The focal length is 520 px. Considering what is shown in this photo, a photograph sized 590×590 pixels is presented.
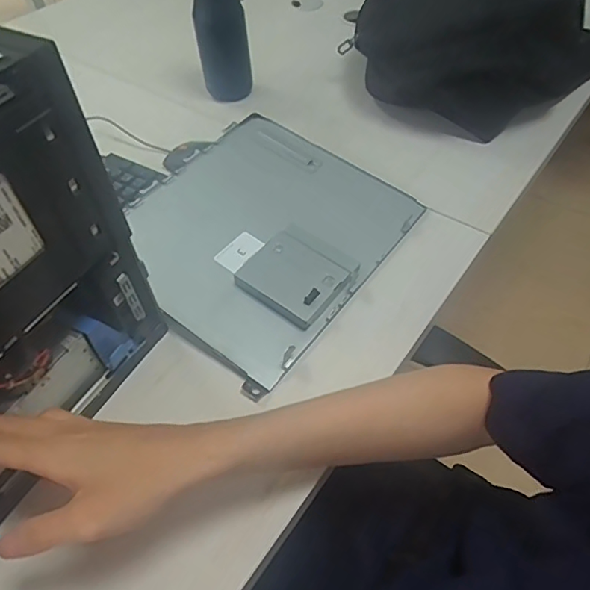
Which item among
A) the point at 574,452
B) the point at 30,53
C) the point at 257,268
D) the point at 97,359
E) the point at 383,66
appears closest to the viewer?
the point at 30,53

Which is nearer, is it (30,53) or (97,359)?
(30,53)

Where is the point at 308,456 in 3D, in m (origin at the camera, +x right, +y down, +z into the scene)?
(0.011, 0.116, 0.385)

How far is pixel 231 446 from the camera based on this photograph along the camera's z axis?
13.94 inches

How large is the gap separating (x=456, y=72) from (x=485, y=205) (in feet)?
0.590

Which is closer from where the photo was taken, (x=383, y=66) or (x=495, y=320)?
(x=383, y=66)

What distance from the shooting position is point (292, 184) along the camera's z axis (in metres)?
0.637

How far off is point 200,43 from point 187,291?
405 mm

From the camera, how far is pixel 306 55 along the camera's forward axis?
1011 mm

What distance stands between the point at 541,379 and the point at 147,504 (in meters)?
0.298

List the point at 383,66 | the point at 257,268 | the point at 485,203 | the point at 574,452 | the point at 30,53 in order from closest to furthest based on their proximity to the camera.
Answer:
the point at 30,53, the point at 574,452, the point at 257,268, the point at 485,203, the point at 383,66

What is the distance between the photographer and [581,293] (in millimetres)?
1473

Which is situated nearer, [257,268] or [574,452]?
[574,452]

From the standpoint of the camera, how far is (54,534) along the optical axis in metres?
0.323

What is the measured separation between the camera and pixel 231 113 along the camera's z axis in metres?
0.761

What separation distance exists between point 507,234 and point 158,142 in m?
1.155

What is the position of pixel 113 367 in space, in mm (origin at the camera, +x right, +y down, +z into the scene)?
(-161, 64, 480)

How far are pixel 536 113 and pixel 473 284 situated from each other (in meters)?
0.782

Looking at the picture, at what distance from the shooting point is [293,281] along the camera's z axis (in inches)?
20.74

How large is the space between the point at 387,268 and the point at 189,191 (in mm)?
254

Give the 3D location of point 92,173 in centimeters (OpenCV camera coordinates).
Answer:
(-14.1, -8.5, 36.9)

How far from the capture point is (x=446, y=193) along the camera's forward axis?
26.16 inches

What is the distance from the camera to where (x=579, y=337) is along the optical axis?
1427mm
